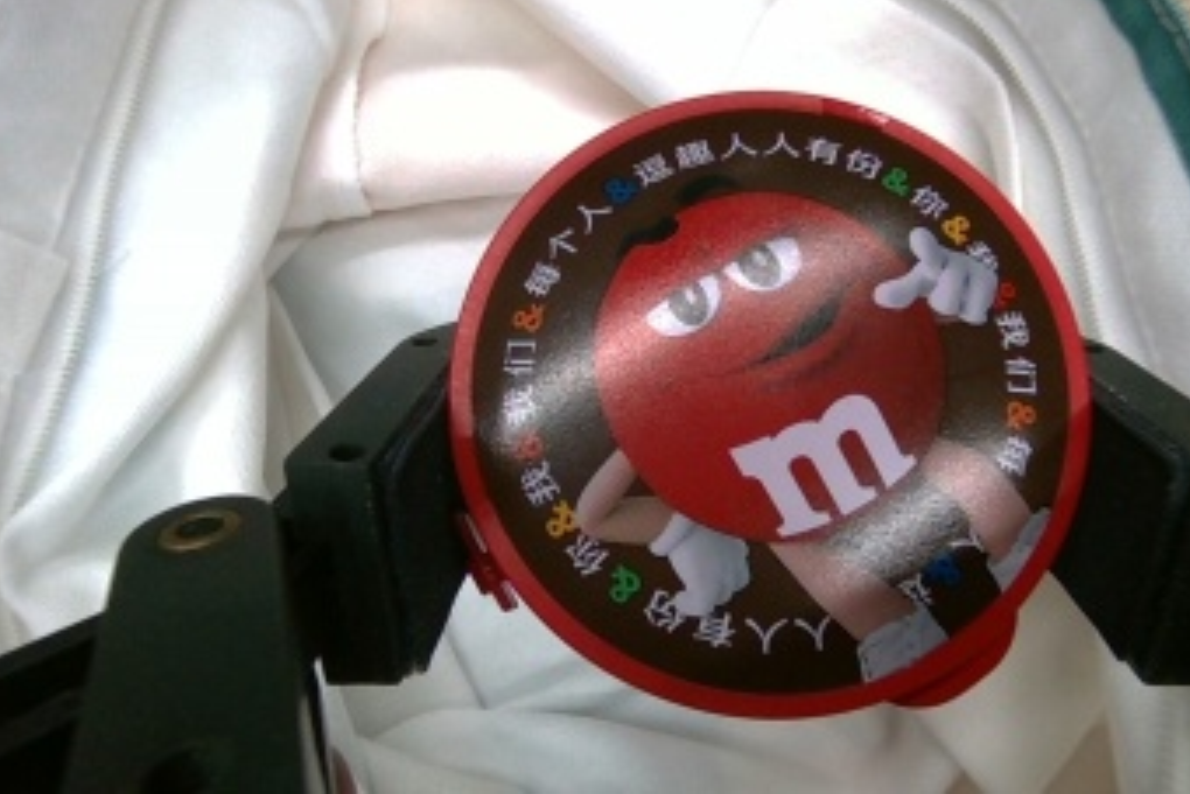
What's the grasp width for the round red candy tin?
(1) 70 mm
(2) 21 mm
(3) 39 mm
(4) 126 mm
(1) 70 mm
